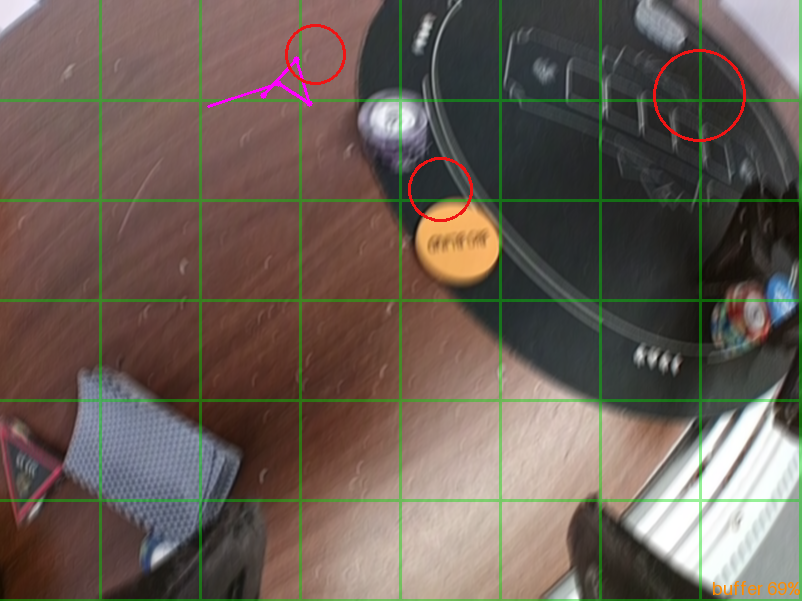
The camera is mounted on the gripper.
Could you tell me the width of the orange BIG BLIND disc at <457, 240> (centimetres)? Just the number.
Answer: 4.9
